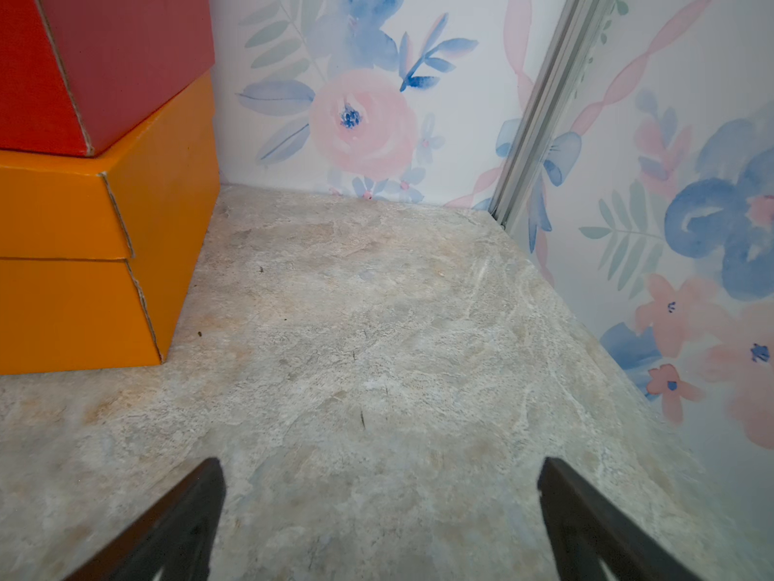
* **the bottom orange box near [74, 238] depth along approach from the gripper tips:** 7.7 centimetres
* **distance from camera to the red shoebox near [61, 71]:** 11.9 centimetres
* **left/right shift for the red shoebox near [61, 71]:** left by 12.2 centimetres
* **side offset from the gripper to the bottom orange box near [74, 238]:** left by 14.3 centimetres
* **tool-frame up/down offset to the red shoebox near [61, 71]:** up by 10.2 centimetres
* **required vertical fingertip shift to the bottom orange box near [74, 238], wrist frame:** up by 4.2 centimetres
